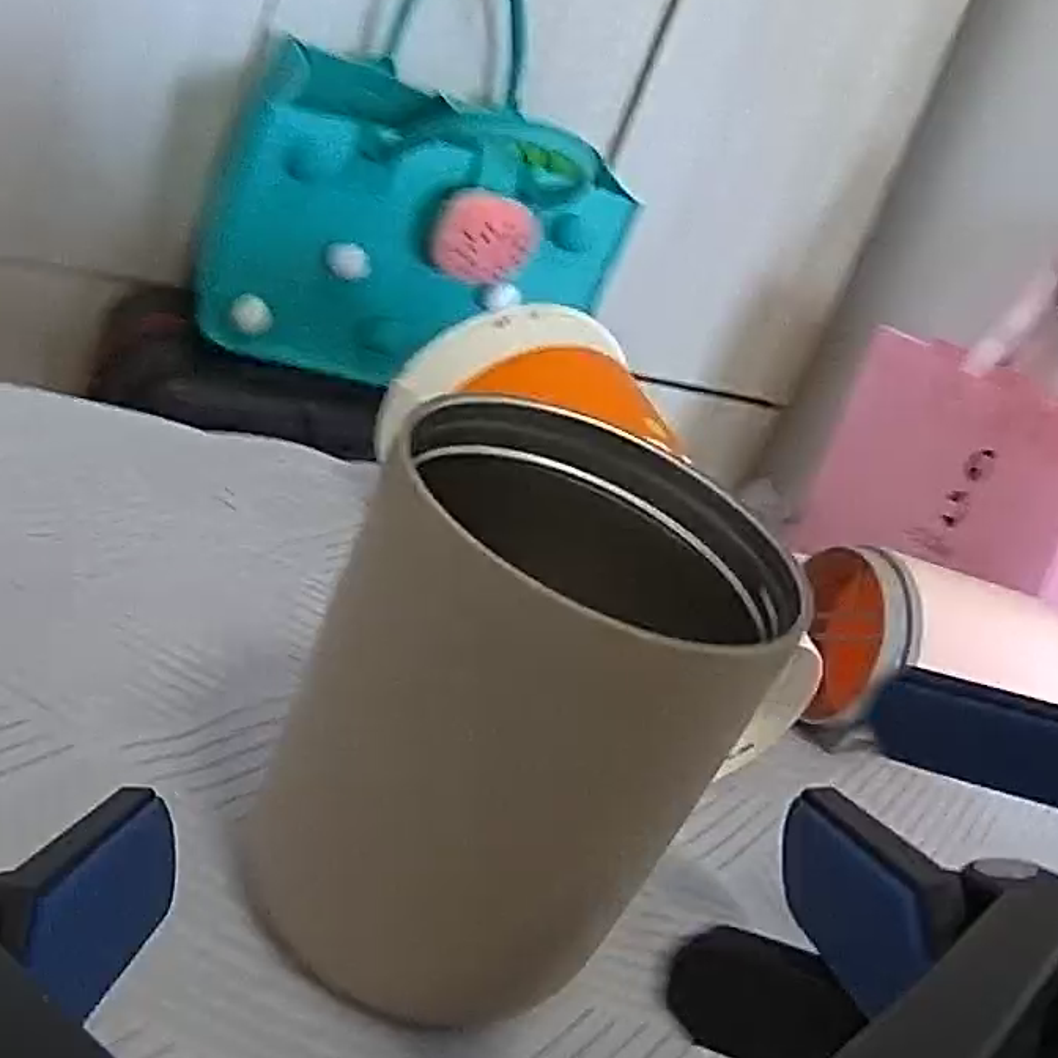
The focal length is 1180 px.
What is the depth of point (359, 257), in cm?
80.9
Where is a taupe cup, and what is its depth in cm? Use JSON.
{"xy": [561, 630], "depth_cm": 16.2}
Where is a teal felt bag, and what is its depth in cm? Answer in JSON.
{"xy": [377, 211], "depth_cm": 79.0}
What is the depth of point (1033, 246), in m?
1.032
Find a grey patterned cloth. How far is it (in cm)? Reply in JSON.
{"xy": [71, 602], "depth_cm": 28.1}
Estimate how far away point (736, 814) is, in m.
0.310
